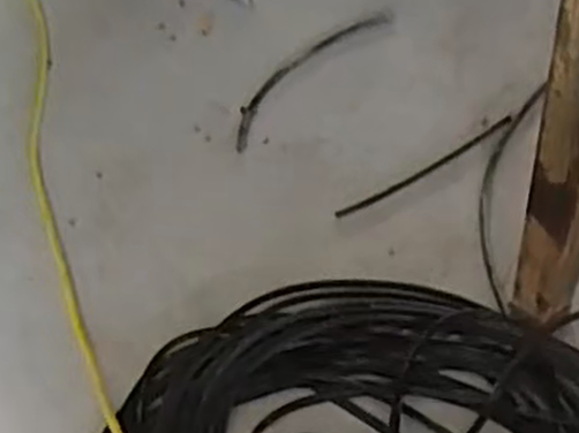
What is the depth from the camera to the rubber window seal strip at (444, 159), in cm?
107.7
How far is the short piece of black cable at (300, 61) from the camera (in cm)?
112.5
